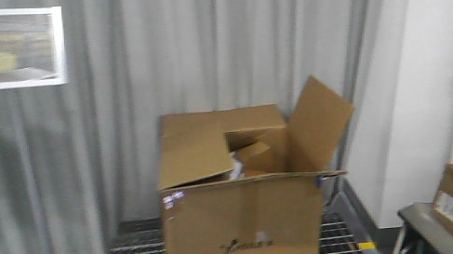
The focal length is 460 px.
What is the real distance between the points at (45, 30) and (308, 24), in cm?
91.6
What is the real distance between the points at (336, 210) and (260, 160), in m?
0.55
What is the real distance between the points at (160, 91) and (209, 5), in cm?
39.4
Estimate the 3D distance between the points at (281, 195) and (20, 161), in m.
1.13
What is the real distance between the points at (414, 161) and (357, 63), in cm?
49.1
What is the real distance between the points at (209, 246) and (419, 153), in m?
1.03
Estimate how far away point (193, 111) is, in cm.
194.3
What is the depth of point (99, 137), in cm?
189.0
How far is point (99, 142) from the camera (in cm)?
188.8
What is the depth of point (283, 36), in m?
1.86
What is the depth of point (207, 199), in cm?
138.8
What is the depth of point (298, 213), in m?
1.47
